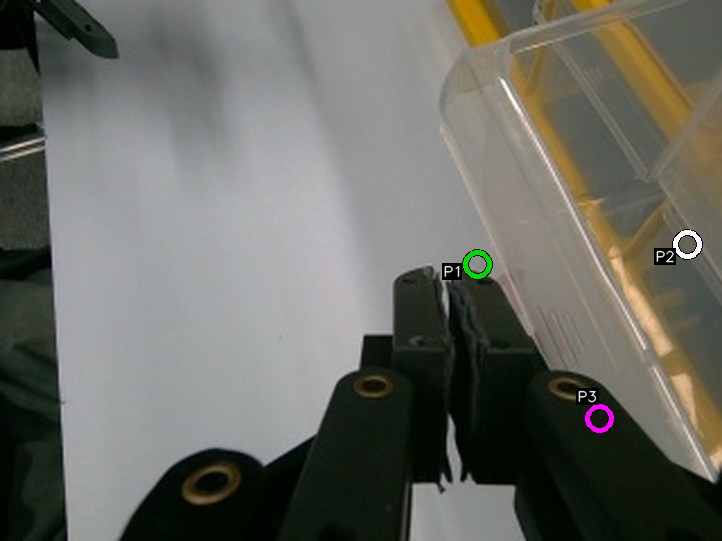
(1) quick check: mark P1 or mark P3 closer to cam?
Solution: mark P3
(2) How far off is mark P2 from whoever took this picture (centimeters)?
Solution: 19.8 cm
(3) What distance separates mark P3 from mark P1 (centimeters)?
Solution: 22.9 cm
